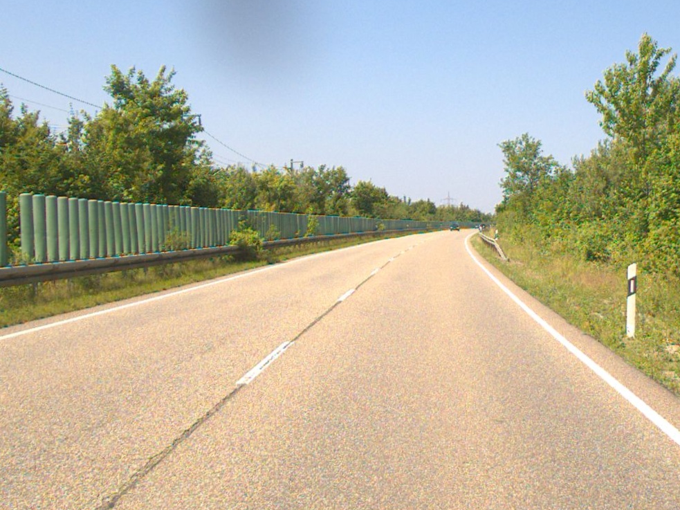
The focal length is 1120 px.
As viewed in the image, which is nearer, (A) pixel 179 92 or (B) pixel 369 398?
(B) pixel 369 398

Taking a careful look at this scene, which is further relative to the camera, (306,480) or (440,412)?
(440,412)

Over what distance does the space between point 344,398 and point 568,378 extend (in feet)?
9.04

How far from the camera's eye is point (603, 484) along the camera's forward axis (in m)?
6.63

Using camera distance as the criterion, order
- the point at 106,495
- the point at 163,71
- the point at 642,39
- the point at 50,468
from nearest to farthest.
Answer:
the point at 106,495, the point at 50,468, the point at 642,39, the point at 163,71

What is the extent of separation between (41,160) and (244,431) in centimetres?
2357

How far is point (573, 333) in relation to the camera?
53.8ft

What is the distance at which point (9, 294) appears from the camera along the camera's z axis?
65.4 feet

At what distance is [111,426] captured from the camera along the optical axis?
8.52 m

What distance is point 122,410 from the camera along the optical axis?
9166mm

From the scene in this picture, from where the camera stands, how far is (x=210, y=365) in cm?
1208

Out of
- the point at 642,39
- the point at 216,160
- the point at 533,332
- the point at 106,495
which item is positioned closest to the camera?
the point at 106,495

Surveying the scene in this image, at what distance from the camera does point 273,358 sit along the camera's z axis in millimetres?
12702

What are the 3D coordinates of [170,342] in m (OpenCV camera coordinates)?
(-2.11, 1.04, 14.35)

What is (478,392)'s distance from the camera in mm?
10350

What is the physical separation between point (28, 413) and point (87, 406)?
0.49 metres

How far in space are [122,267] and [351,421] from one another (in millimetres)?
17639

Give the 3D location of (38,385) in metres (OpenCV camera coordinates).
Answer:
(-2.73, 1.13, 10.53)

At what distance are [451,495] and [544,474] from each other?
81 centimetres

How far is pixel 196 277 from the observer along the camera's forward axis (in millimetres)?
29788

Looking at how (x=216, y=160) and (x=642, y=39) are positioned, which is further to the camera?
(x=216, y=160)

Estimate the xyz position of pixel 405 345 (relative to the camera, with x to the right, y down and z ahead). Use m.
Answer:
(0.83, 1.10, 14.33)

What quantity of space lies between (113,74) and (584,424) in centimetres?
3588
